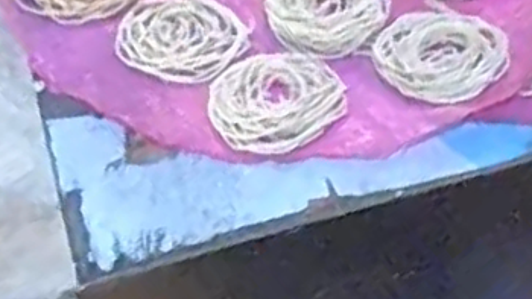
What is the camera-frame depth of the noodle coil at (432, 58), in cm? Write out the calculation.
Edges: (371, 58), (509, 58)
Physical size parallel to the image plane ≈ 8.3 cm
Apparent size = 509 - 371 = 138 px
Focal length ≈ 900 px
Distance from the camera = focal length * physical size / apparent size = 900 * 8.3 / 138 = 54.1 cm
